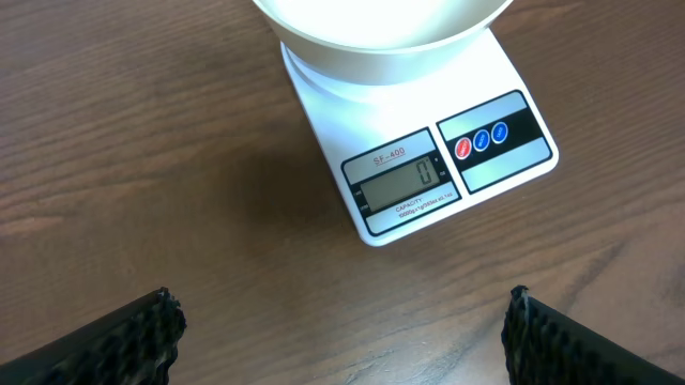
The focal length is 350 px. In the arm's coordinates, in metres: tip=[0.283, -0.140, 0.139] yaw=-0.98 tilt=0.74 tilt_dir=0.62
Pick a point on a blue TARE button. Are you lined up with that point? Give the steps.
Blue TARE button: pixel (500, 129)
Spot straight below the gripper: (348, 302)
Error right in the picture ≈ 0.106 m
Error up in the picture ≈ 0.117 m
Picture right, in the arm's axes = (cos(yaw), sin(yaw)) = (cos(-0.98), sin(-0.98)) = (0.557, -0.830)
Picture up, in the arm's axes = (-sin(yaw), cos(yaw)) = (0.830, 0.557)
Move = error right · picture right + error up · picture up = 0.106 · (0.557, -0.830) + 0.117 · (0.830, 0.557) = (0.156, -0.023) m
New position = tip + move = (0.283, -0.140) + (0.156, -0.023) = (0.439, -0.163) m
Distance to move = √(0.156² + (-0.023)²) = 0.158 m
Lined up (within 0.02 m)? 0.158 ≥ 0.02, so no
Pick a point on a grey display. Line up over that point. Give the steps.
Grey display: pixel (412, 178)
Spot straight below the gripper: (348, 302)
Error right in the picture ≈ 0.043 m
Error up in the picture ≈ 0.082 m
Picture right, in the arm's axes = (cos(yaw), sin(yaw)) = (cos(-0.98), sin(-0.98)) = (0.557, -0.830)
Picture up, in the arm's axes = (-sin(yaw), cos(yaw)) = (0.830, 0.557)
Move = error right · picture right + error up · picture up = 0.043 · (0.557, -0.830) + 0.082 · (0.830, 0.557) = (0.092, 0.010) m
New position = tip + move = (0.283, -0.140) + (0.092, 0.010) = (0.375, -0.130) m
Distance to move = √(0.092² + 0.010²) = 0.093 m
Lined up to begin with (within 0.02 m)? 0.093 ≥ 0.02, so no
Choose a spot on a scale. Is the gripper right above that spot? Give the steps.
Scale: pixel (434, 140)
Spot straight below the gripper: (348, 302)
Error right in the picture ≈ 0.059 m
Error up in the picture ≈ 0.109 m
Picture right, in the arm's axes = (cos(yaw), sin(yaw)) = (cos(-0.98), sin(-0.98)) = (0.557, -0.830)
Picture up, in the arm's axes = (-sin(yaw), cos(yaw)) = (0.830, 0.557)
Move = error right · picture right + error up · picture up = 0.059 · (0.557, -0.830) + 0.109 · (0.830, 0.557) = (0.123, 0.012) m
New position = tip + move = (0.283, -0.140) + (0.123, 0.012) = (0.406, -0.128) m
Distance to move = √(0.123² + 0.012²) = 0.124 m
Lined up (within 0.02 m)? 0.124 ≥ 0.02, so no
